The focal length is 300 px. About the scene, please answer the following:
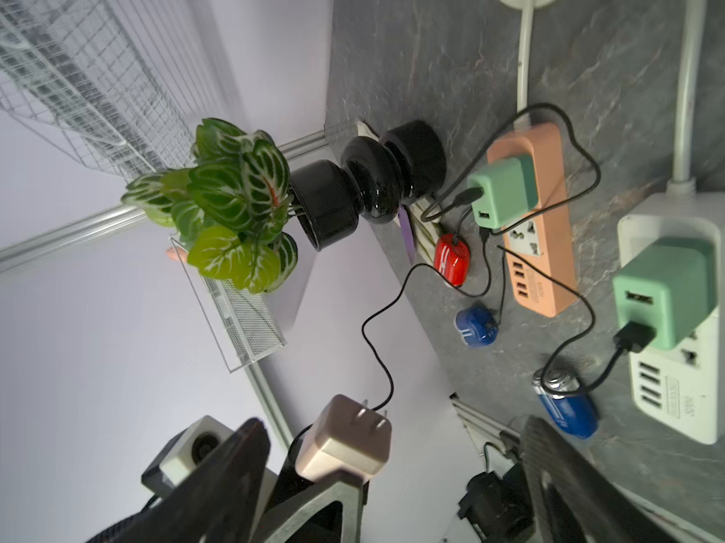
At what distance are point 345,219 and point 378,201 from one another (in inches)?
1.77

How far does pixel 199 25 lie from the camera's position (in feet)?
1.450

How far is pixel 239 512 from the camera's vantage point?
8.9cm

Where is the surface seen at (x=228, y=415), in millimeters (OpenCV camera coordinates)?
(-288, 293, 709)

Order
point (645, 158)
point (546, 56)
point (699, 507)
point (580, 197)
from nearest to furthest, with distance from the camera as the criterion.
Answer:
point (645, 158)
point (546, 56)
point (580, 197)
point (699, 507)

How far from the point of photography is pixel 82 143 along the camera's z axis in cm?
53.5

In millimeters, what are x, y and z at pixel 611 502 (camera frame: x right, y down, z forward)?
(48, 41, 55)

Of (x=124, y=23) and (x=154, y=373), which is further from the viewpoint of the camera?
(x=154, y=373)

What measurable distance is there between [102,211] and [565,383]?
0.904 metres

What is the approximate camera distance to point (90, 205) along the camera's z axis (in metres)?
0.678

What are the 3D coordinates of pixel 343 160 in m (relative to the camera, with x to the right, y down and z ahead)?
(-0.021, -0.126, 0.368)

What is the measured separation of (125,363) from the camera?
69.6 centimetres

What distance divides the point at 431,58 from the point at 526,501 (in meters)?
0.583

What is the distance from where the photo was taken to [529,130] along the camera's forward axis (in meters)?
0.224

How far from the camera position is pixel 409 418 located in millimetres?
758

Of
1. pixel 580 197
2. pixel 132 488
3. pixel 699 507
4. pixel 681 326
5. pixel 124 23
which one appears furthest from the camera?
pixel 132 488

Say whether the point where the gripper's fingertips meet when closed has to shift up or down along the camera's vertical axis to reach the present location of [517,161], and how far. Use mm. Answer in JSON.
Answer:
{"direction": "up", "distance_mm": 124}

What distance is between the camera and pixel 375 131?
0.504 metres

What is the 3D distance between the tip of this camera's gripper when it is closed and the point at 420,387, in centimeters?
72.6

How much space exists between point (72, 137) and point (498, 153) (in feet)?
2.080

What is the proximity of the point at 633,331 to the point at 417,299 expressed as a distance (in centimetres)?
51.9

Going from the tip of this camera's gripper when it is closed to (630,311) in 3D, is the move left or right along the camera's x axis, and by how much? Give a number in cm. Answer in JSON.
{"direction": "right", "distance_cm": 13.3}

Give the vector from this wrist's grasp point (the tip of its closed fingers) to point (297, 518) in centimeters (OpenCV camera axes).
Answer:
(-4.6, 8.3, 8.6)

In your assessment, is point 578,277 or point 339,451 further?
point 578,277

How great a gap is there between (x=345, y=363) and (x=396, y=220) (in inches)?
14.41

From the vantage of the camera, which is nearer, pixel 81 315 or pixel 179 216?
pixel 179 216

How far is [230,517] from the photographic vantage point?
0.085 metres
